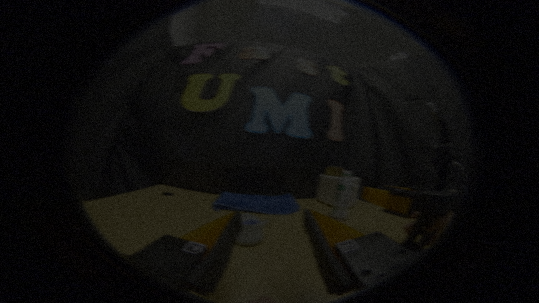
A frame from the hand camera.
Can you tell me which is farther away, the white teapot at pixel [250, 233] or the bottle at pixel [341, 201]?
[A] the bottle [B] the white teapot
A
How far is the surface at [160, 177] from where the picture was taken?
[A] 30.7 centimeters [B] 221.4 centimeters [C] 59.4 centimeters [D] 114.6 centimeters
C
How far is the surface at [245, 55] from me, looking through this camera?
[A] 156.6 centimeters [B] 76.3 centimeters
B
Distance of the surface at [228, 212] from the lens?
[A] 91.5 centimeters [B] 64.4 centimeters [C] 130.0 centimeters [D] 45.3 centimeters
D
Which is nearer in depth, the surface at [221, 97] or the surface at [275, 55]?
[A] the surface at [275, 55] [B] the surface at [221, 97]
B
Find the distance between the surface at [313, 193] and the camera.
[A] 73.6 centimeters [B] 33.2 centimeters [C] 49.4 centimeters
A
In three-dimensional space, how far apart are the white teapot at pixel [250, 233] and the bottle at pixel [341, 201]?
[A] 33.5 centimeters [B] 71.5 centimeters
A
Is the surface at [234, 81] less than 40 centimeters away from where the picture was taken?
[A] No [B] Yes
A
